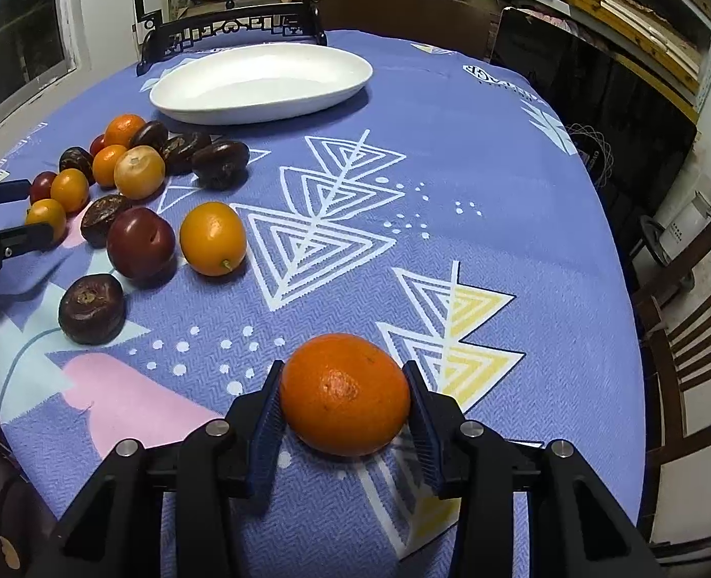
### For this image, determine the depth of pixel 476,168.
about 24.0 centimeters

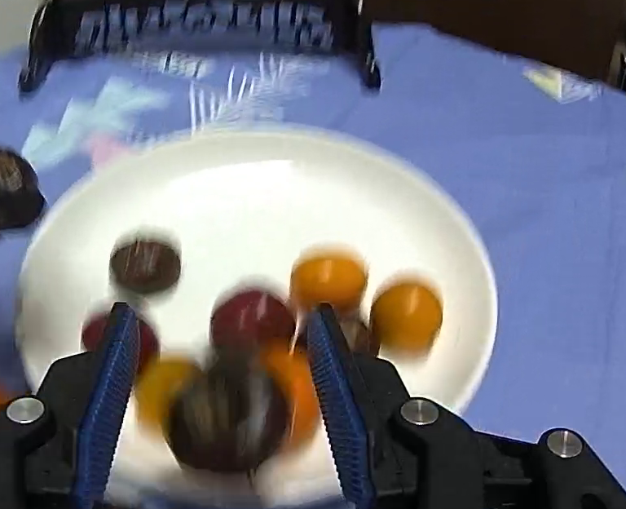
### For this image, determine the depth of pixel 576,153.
about 41.9 centimeters

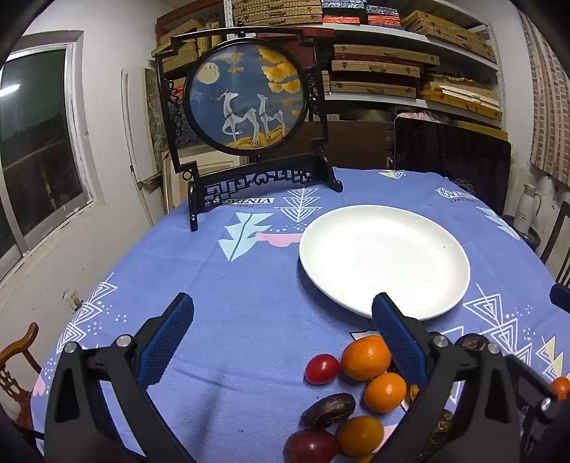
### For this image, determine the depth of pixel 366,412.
about 13.3 centimeters

